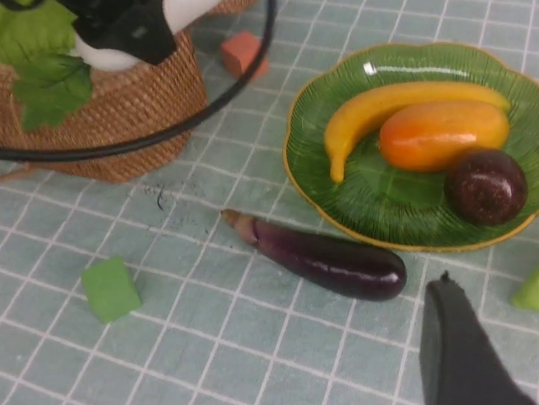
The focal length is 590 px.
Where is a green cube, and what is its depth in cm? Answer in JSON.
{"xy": [111, 293], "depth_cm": 48.7}
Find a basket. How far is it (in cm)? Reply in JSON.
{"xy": [149, 96], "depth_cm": 54.0}
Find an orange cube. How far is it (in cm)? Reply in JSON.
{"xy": [239, 48], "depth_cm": 65.6}
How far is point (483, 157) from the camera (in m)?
0.488
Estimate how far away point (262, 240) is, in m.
0.503
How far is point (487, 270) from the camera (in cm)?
49.0
